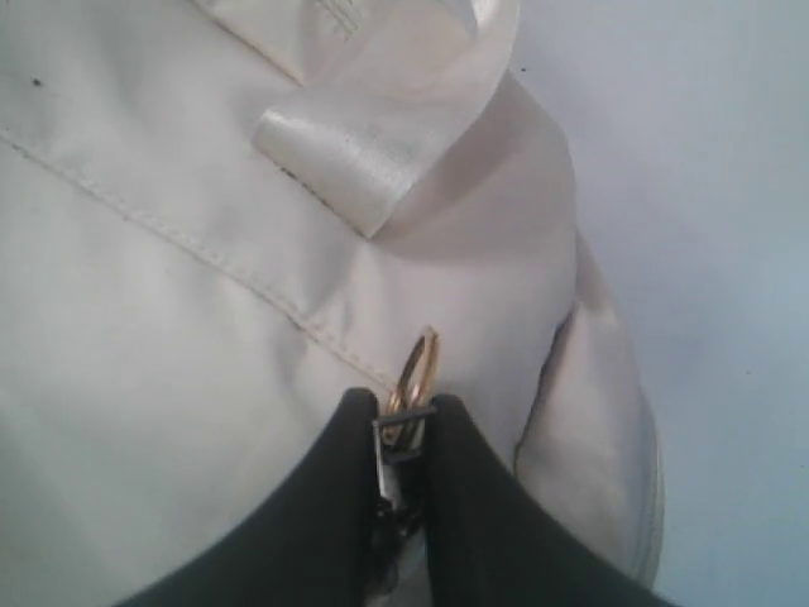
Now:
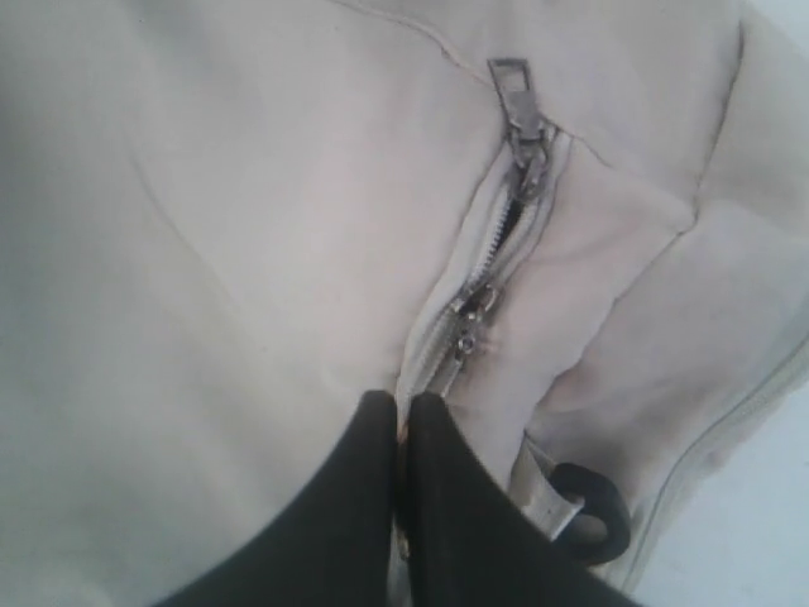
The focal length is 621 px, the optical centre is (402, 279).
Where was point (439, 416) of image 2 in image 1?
on the gripper
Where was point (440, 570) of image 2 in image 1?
on the gripper
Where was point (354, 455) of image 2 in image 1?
on the gripper
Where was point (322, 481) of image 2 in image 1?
on the gripper
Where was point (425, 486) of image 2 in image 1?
on the gripper
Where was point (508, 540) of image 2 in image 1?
on the gripper
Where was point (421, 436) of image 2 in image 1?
on the gripper
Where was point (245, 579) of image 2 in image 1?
on the gripper
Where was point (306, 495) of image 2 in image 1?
on the gripper
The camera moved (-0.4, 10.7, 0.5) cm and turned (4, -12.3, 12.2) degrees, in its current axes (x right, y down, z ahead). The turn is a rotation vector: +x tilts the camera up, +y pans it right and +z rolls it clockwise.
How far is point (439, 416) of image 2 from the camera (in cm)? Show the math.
Match in image 1: it moves with the camera, so can't triangulate
Depth by eye ≈ 10.5 cm
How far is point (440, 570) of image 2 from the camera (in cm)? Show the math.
Match in image 1: it moves with the camera, so can't triangulate
Depth by eye ≈ 6.5 cm
